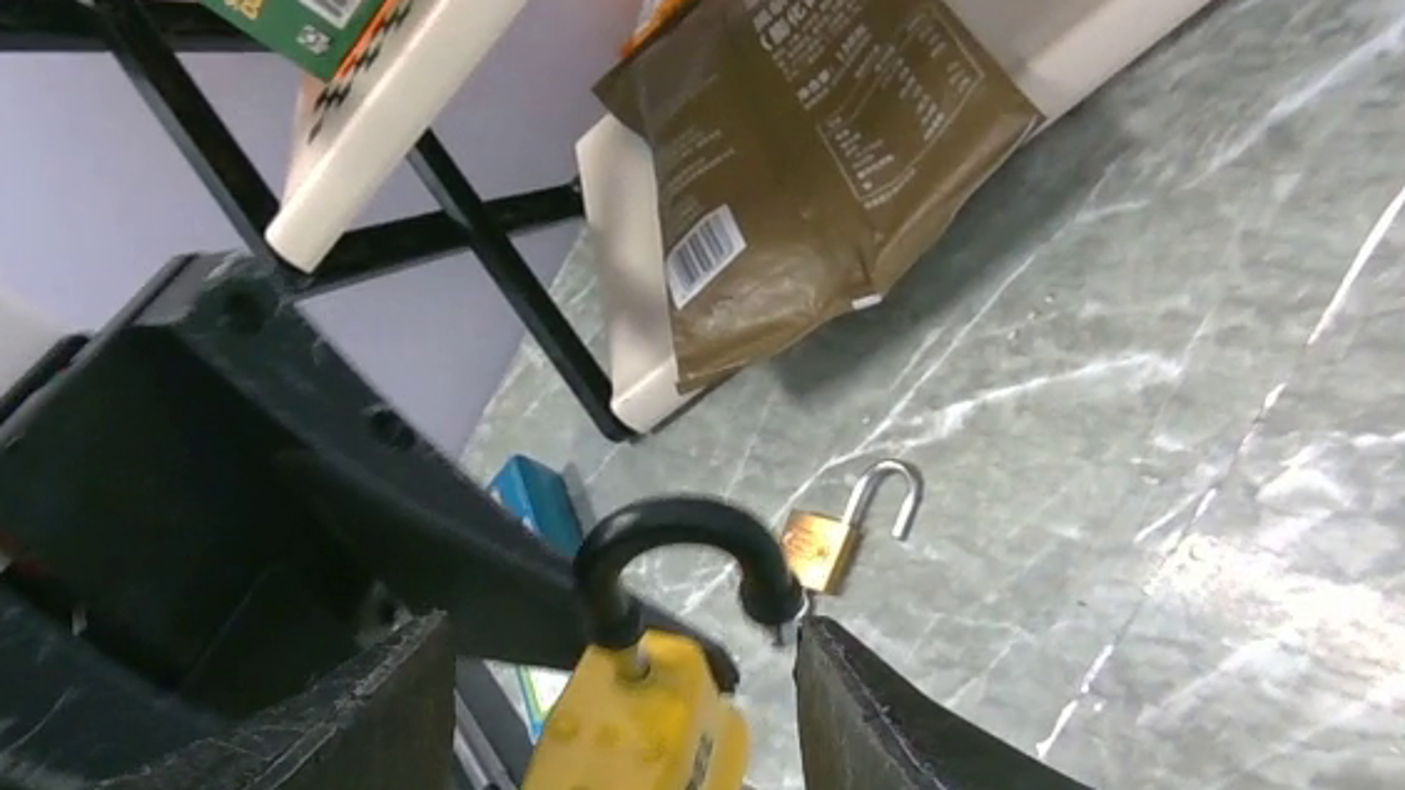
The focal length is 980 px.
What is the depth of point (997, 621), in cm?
37.0
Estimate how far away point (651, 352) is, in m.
0.553
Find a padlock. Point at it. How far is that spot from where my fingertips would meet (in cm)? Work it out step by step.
Where the fingertips would meet: at (625, 632), depth ≈ 14.9 cm
Padlock: at (638, 758), depth ≈ 16.5 cm
Forward = object depth − fingertip depth = 16.5 − 14.9 = 1.6 cm
Right of the fingertips ≈ 0.2 cm
Down from the fingertips ≈ 2.3 cm
Total distance = √(forward² + right² + down²) = √(1.6² + 0.2² + 2.3²) = 2.8 cm
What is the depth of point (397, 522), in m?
0.183
